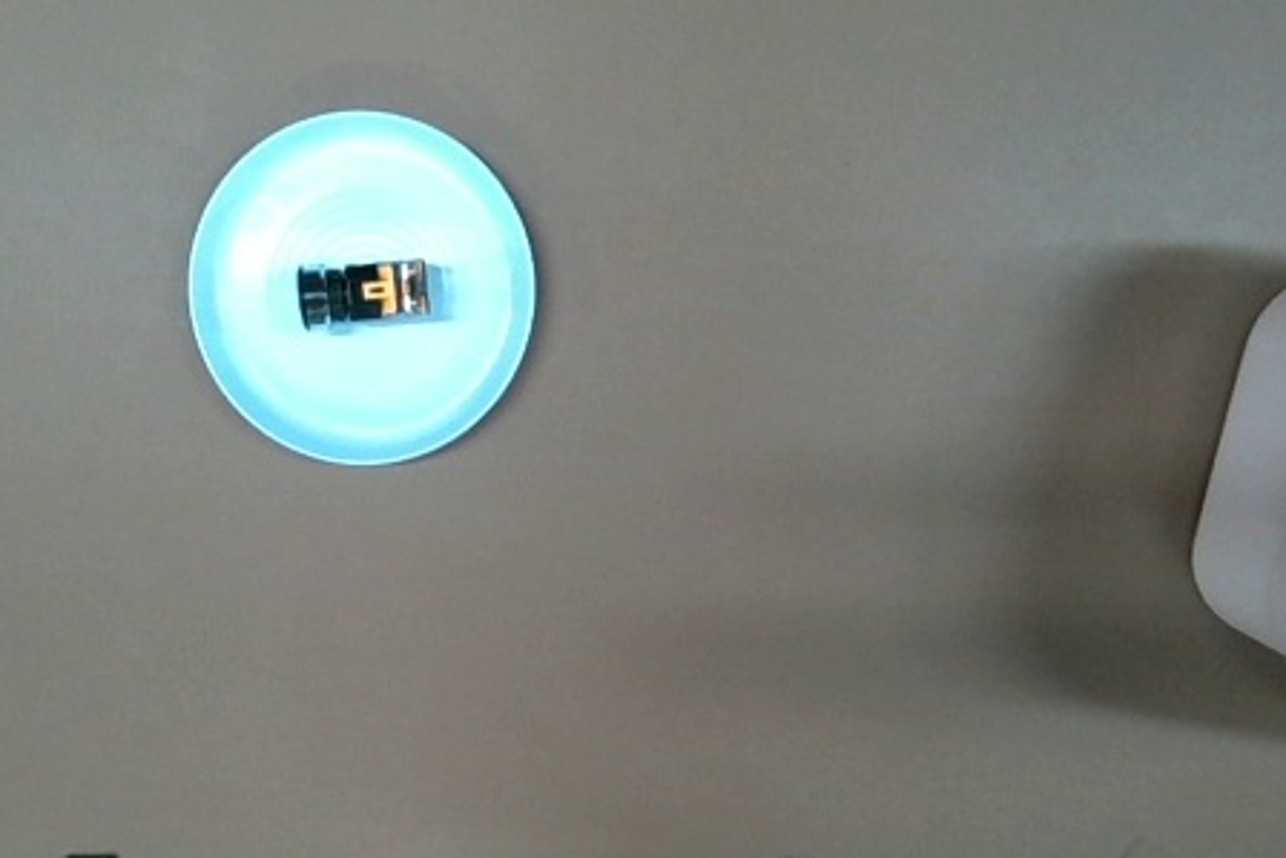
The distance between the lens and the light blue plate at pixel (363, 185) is 591mm.
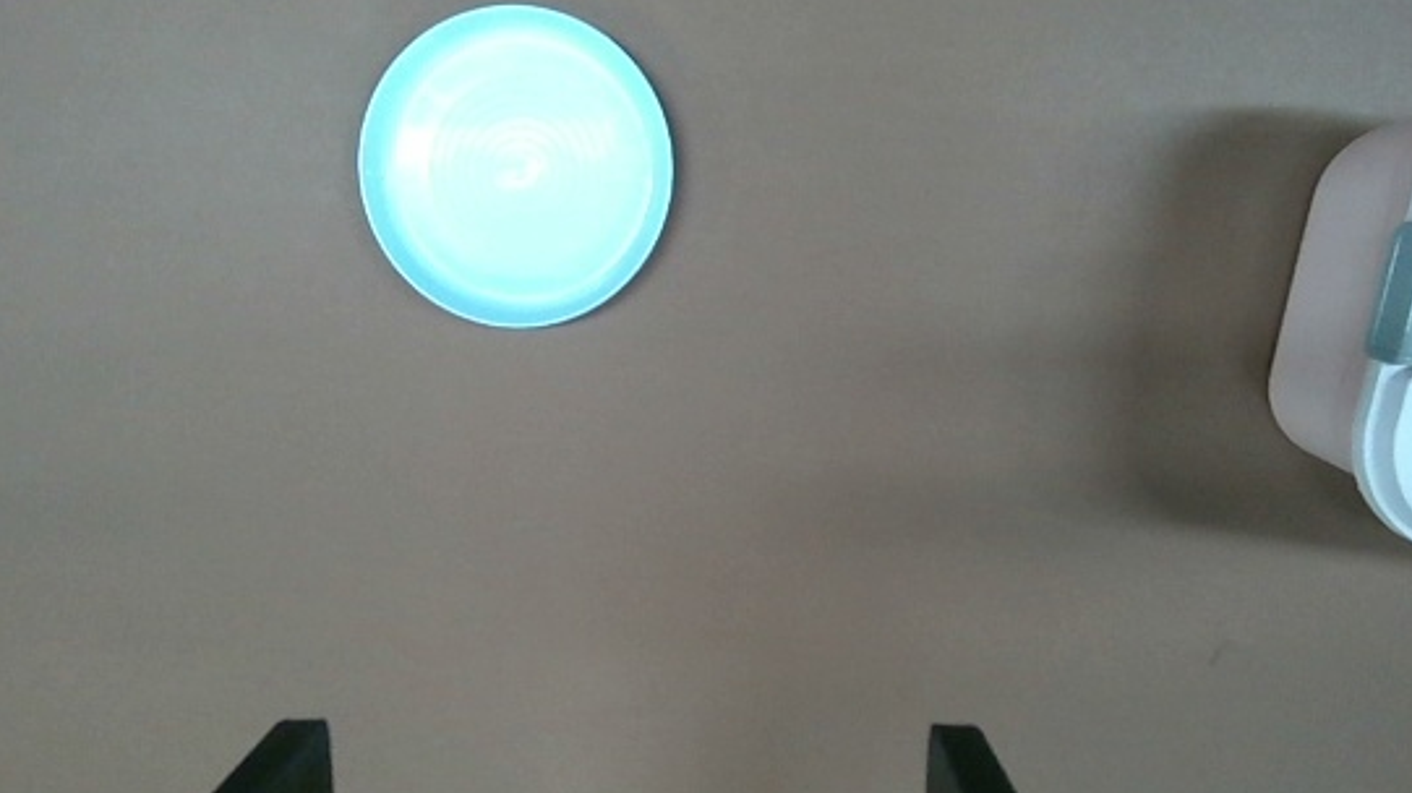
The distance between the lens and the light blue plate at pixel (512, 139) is 598mm.
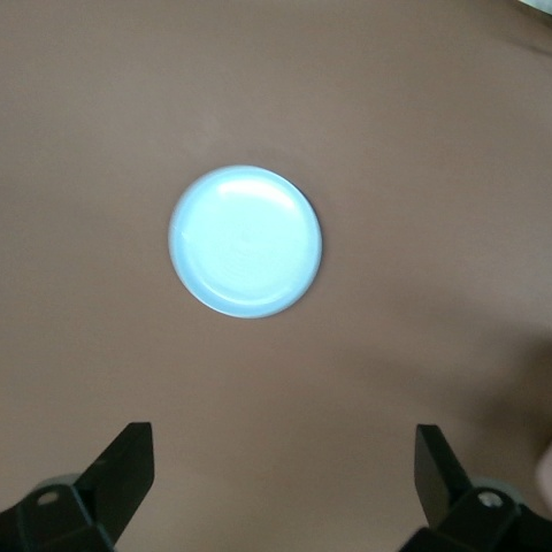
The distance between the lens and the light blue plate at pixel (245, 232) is 559mm.
